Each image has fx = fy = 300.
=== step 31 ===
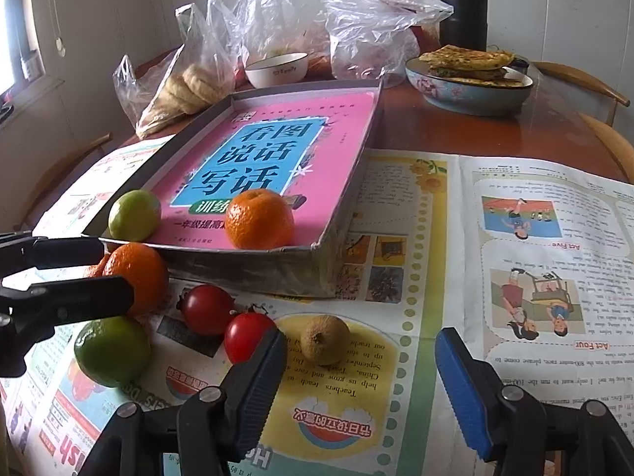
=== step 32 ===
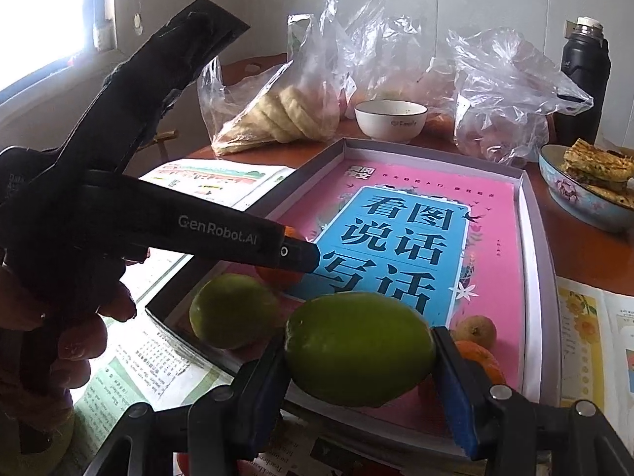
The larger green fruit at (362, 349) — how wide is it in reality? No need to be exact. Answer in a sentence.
Measured across, the larger green fruit at (362, 349) comes to 2 inches.
